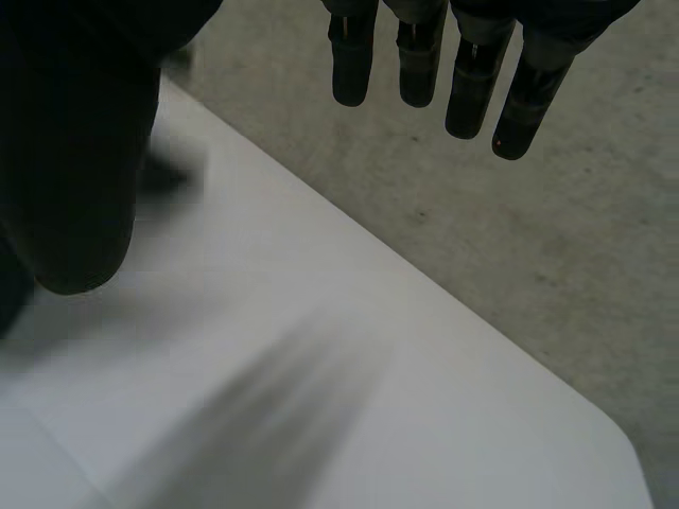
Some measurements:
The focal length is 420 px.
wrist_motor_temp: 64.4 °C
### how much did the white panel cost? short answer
Can't tell from a photo

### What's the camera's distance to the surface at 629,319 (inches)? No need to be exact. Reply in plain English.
In this image, the depth of the surface at 629,319 is roughly 23 in.

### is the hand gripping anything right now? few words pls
No, nothing in its grip

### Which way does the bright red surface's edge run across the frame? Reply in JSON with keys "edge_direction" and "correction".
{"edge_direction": "diagonal, upper left to lower right", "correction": "the surface is white, not bright red"}

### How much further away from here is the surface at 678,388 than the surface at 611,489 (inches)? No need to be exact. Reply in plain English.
From the camera, the surface at 678,388 is more distant than the surface at 611,489 by 3 in.

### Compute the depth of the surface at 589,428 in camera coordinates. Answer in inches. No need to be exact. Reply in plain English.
The distance between the lens and the surface at 589,428 is 22 in.

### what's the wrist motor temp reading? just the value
64.4 °C

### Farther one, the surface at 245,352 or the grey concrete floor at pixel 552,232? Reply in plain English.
Of the surface at 245,352 and the grey concrete floor at pixel 552,232, the one with the larger depth is the grey concrete floor at pixel 552,232.

